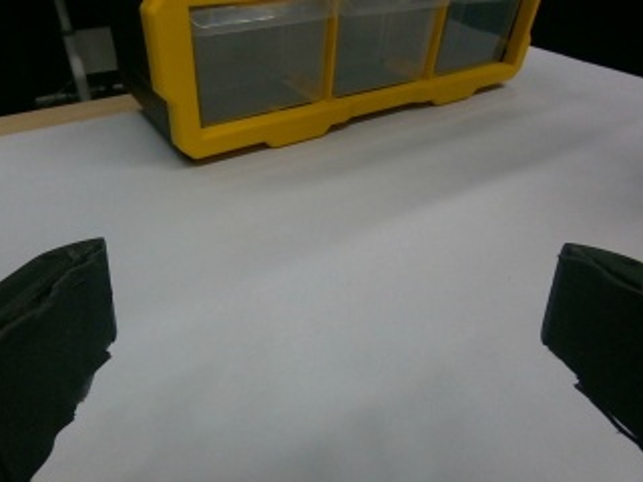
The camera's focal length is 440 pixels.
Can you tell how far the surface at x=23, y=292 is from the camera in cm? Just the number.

6.5

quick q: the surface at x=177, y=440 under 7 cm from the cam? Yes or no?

No.

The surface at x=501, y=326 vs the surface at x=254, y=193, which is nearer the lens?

surface at x=501, y=326

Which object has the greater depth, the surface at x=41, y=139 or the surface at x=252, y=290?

surface at x=41, y=139

